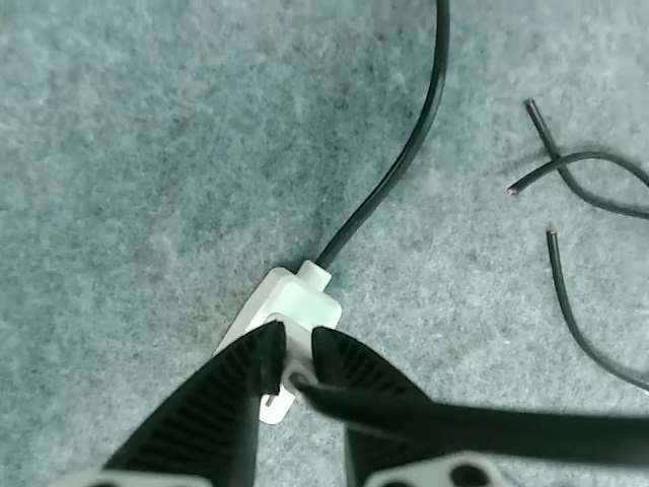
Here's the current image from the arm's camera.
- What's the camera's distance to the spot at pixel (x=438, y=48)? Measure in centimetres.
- 14.6 cm.
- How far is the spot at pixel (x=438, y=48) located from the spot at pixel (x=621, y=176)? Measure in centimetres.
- roughly 9.8 cm
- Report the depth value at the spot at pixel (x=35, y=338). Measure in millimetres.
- The spot at pixel (x=35, y=338) sits about 136 mm away.
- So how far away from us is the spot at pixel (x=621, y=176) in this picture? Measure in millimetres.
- The depth is 186 mm.
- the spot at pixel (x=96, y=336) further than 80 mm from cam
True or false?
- true
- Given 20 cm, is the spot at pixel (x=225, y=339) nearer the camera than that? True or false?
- true
